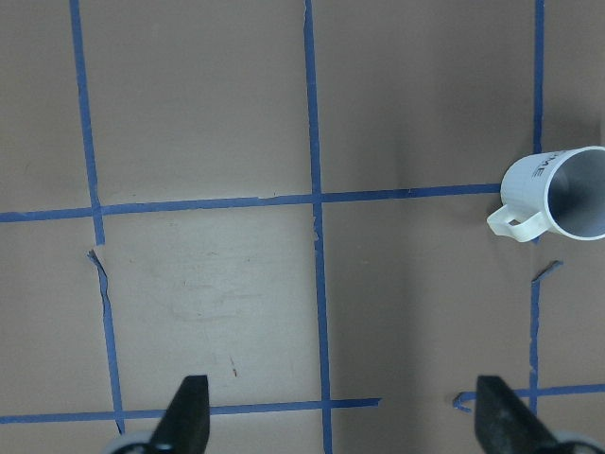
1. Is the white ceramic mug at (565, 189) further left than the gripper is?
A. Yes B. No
B
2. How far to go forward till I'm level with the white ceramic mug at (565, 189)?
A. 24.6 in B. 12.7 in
B
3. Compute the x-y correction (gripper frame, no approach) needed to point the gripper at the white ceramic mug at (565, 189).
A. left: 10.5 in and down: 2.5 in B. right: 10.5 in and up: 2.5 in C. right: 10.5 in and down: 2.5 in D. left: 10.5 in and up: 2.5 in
B
